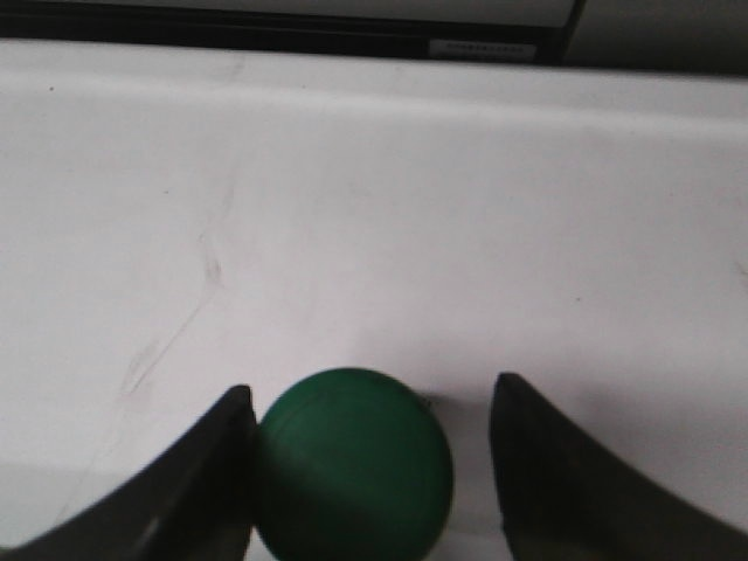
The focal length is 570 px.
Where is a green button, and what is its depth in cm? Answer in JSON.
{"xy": [354, 461], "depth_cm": 10.5}
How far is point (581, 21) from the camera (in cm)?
20.1
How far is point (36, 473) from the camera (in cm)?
18.0
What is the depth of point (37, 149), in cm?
21.2
